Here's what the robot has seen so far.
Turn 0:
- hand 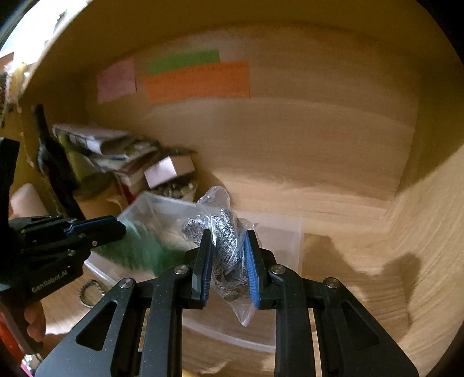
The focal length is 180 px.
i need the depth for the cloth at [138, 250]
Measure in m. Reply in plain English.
The camera sees the cloth at [138, 250] at a depth of 0.154 m.
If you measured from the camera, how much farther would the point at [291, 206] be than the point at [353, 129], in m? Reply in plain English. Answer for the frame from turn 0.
The range offset of the point at [291, 206] beyond the point at [353, 129] is 0.120 m.
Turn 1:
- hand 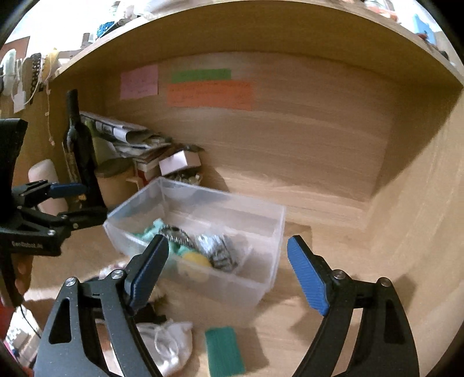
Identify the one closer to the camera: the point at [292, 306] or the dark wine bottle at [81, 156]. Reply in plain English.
Comparing the point at [292, 306] and the dark wine bottle at [81, 156], the smaller distance from the camera belongs to the point at [292, 306].
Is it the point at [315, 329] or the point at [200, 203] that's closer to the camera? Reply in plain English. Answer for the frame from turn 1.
In the comparison between the point at [315, 329] and the point at [200, 203], the closer to the camera is the point at [315, 329].
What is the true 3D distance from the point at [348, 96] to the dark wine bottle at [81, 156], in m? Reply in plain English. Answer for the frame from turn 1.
Measured point to point, the point at [348, 96] and the dark wine bottle at [81, 156] are 0.552 m apart.
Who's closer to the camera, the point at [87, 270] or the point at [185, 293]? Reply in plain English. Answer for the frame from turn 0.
In the depth comparison of the point at [87, 270] and the point at [185, 293], the closer one is the point at [185, 293].
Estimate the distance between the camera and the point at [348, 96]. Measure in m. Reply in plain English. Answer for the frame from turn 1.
As far as I can tell, the point at [348, 96] is 0.257 m from the camera.
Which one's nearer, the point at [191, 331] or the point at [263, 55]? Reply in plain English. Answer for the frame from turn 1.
Between the point at [191, 331] and the point at [263, 55], the one more in the foreground is the point at [191, 331].
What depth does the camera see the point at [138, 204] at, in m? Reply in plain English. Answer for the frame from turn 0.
The image puts the point at [138, 204] at a depth of 0.271 m.
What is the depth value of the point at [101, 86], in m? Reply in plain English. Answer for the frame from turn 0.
Along the camera's viewing axis, the point at [101, 86] is 0.313 m out.
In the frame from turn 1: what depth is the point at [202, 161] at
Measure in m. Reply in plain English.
The z-distance from the camera to the point at [202, 161] is 0.436 m.
